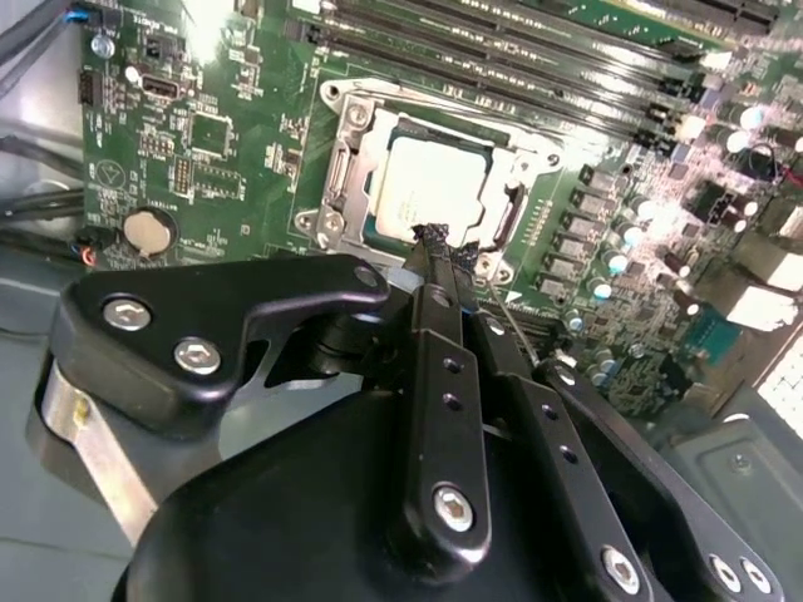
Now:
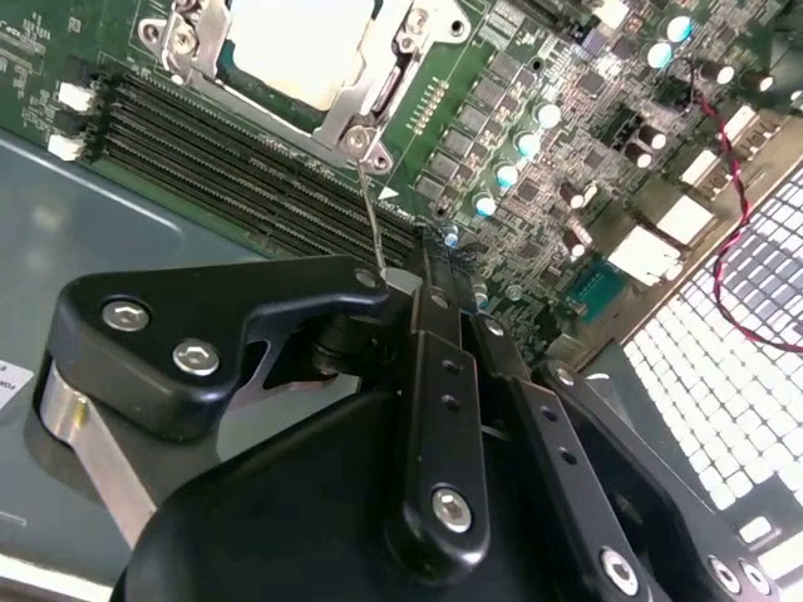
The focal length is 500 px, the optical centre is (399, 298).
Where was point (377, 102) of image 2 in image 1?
[497, 232]
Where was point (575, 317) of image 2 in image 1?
[697, 361]
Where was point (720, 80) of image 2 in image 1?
[798, 149]
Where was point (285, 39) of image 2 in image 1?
[416, 205]
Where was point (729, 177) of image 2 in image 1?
out of view
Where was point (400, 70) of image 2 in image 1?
[513, 204]
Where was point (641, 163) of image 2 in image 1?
[738, 228]
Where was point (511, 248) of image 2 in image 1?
[627, 316]
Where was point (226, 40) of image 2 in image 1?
[368, 215]
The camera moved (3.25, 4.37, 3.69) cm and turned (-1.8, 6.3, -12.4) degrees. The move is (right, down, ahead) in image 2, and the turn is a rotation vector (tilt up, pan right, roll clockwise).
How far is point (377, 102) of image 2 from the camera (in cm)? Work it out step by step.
In image 1: (497, 232)
Lens distortion: small
With the camera's turn undone = (497, 232) rotated by (1.8, -6.3, 12.4) degrees = (455, 234)
Disparity in y = 234 - 102 = 132 px
Pixels from centre = 234 - 298 = -64 px
Depth = (focal length * move down - pixels from centre * move ahead) / disparity = (500 * 4.37 - (-64) * 3.69) / 132 = (2185 - (-236.16)) / 132 = 2421.16 / 132 = 18.3 cm
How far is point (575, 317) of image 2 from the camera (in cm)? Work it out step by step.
In image 1: (697, 361)
Lens distortion: small
With the camera's turn undone = (697, 361) rotated by (1.8, -6.3, 12.4) degrees = (609, 395)
Disparity in y = 395 - 317 = 78 px
Pixels from centre = 395 - 298 = 97 px
Depth = (focal length * move down - pixels from centre * move ahead) / disparity = (500 * 4.37 - 97 * 3.69) / 78 = (2185 - 357.93) / 78 = 1827.07 / 78 = 23.4 cm
